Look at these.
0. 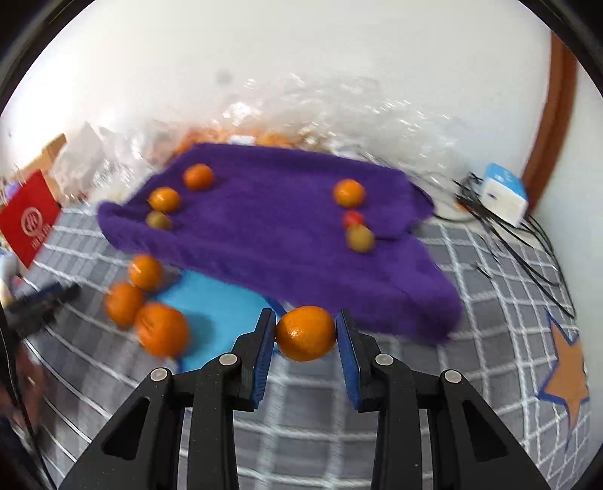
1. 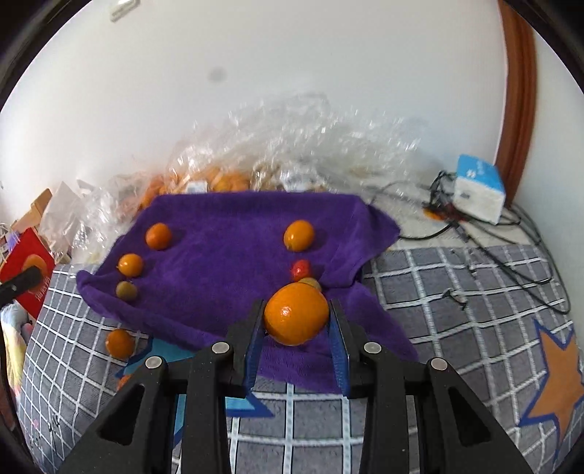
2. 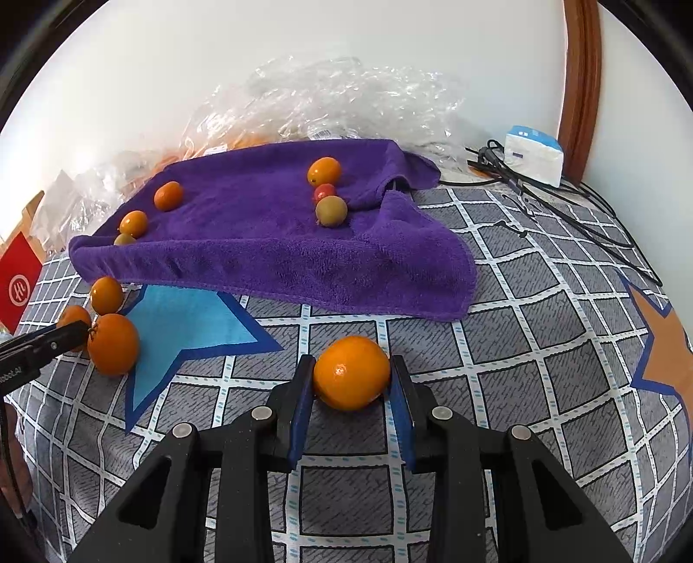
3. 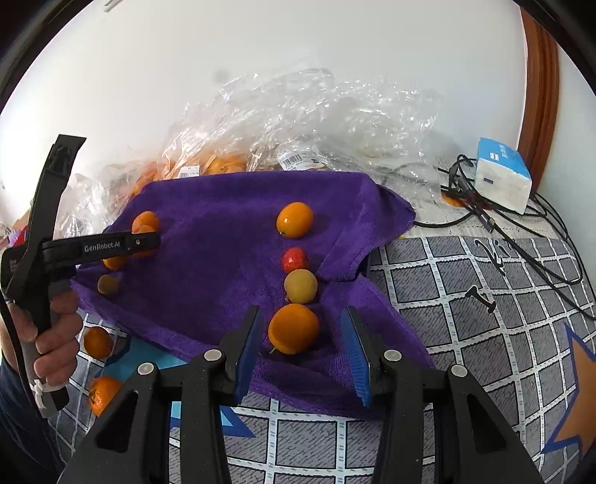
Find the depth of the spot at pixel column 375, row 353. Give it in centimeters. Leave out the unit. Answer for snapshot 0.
8.2
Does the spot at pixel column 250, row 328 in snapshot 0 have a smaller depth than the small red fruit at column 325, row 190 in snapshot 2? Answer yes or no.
yes
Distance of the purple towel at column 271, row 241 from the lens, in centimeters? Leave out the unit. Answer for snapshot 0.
22.8
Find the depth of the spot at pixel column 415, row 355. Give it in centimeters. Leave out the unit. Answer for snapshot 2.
13.2
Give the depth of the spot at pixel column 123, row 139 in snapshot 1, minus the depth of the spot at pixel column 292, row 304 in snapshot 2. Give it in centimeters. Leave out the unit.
22.0
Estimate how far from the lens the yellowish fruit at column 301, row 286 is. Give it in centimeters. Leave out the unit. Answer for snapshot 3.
16.0
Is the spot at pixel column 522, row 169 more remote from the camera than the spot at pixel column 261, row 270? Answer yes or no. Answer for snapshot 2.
yes
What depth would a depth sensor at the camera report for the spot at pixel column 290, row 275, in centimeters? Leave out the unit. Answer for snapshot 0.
16.9
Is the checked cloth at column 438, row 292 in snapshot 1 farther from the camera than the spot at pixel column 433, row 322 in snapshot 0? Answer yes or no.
yes
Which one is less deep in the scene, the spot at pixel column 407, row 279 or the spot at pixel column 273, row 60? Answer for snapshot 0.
spot at pixel column 407, row 279
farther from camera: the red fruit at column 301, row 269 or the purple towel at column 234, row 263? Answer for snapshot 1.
purple towel
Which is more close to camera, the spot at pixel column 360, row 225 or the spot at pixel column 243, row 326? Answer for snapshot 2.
spot at pixel column 243, row 326
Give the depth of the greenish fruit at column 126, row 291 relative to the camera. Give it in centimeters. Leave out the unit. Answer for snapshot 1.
20.6
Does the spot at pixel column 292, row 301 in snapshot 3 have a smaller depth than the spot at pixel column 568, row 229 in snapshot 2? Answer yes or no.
yes
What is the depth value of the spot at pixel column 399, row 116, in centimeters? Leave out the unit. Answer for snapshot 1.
33.1
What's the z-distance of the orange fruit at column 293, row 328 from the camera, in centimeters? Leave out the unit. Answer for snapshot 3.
13.1
